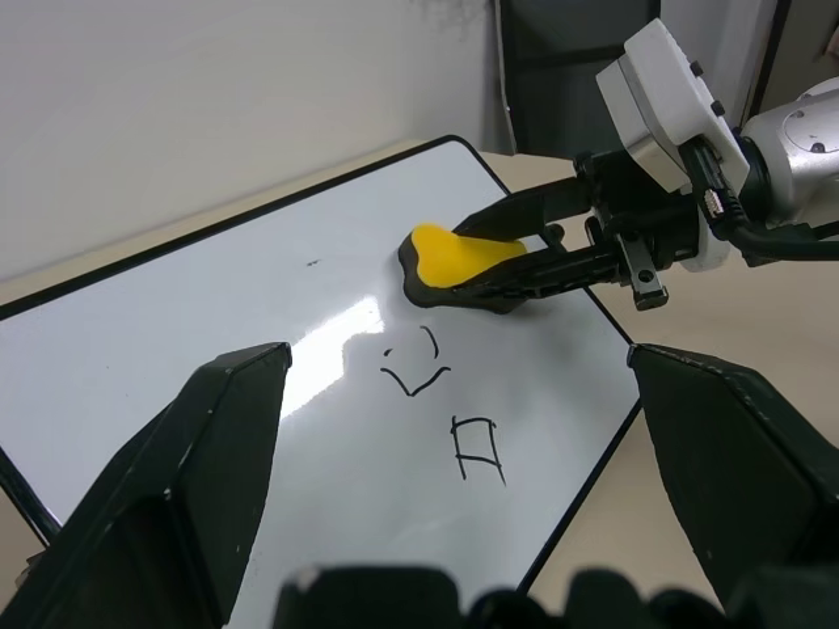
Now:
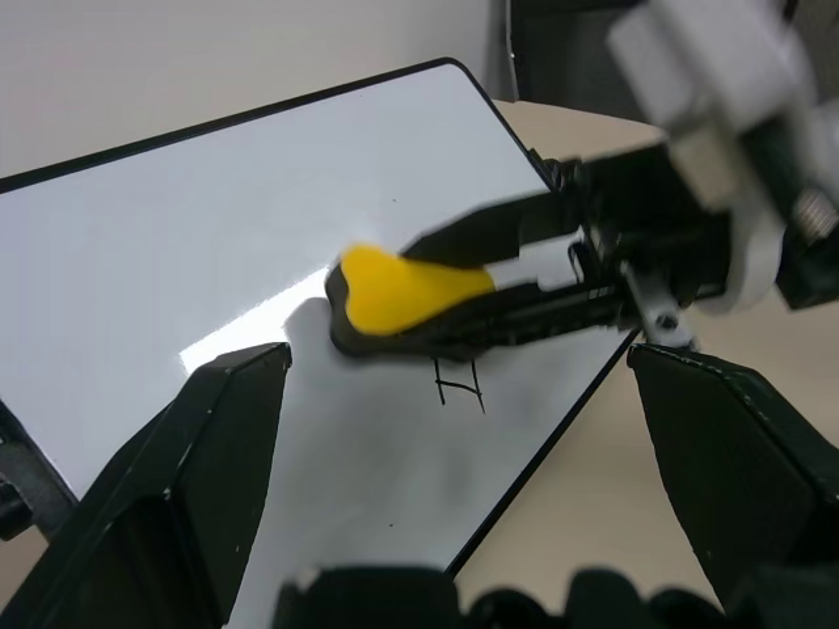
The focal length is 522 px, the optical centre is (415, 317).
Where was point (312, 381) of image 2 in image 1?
[343, 464]
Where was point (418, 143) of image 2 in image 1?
[429, 219]
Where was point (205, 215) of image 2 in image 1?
[234, 308]
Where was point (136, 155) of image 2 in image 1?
[169, 256]
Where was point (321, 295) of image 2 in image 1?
[347, 377]
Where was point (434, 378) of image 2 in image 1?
[459, 450]
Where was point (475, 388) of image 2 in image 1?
[499, 457]
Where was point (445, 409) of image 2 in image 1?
[472, 481]
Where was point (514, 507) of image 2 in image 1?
[547, 576]
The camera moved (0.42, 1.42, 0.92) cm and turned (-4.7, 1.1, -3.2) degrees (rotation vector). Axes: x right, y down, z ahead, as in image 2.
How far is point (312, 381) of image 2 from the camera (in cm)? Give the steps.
Same point in image 1: (343, 464)
Lens distortion: small
Corrected for the turn = (343, 464) rotated by (4.7, -1.1, 3.2) degrees = (327, 415)
Parallax in y = 415 - 381 = 34 px
Pixels from centre = 415 - 317 = 98 px
Depth = (focal length * move down - pixels from centre * move ahead) / parallax = (522 * 1.42 - 98 * 0.92) / 34 = (741.24 - 90.16) / 34 = 651.08 / 34 = 19.1 cm
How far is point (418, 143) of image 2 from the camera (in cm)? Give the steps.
Same point in image 1: (429, 219)
Lens distortion: small
Corrected for the turn = (429, 219) rotated by (4.7, -1.1, 3.2) degrees = (426, 175)
Parallax in y = 175 - 143 = 32 px
Pixels from centre = 175 - 317 = -142 px
Depth = (focal length * move down - pixels from centre * move ahead) / parallax = (522 * 1.42 - (-142) * 0.92) / 32 = (741.24 - (-130.64)) / 32 = 871.88 / 32 = 27.2 cm
